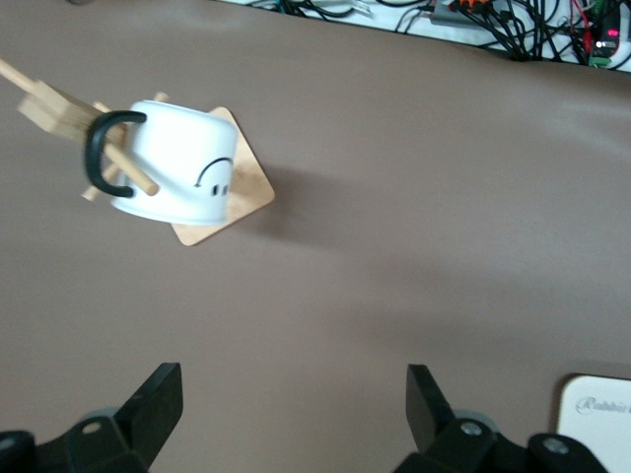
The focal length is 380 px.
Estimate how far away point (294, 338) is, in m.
0.588
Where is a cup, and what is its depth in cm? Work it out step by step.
Pixel: (182, 147)
Edge pixels: (83, 150), (232, 172)
Size in the image = √((232 - 83)² + (172 - 150)²) = 151 px
True size ≈ 11.2 cm
Depth = focal length · true size / size in the image = 380 · 11.2 / 151 = 28.2 cm
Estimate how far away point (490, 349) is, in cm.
58.1
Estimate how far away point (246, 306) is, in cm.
58.9
